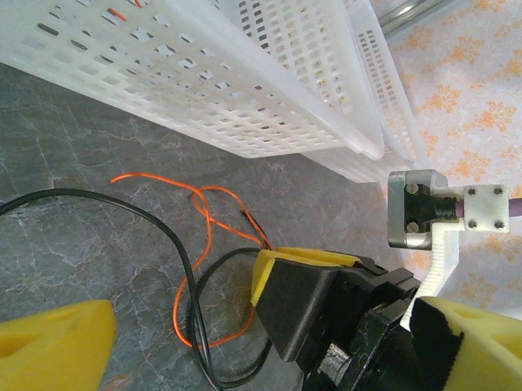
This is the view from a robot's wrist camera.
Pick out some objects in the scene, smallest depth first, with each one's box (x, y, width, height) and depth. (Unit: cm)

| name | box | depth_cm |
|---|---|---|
| white plastic basket | [0, 0, 423, 182] | 11.3 |
| white plastic basket | [303, 0, 128, 182] | 30.7 |

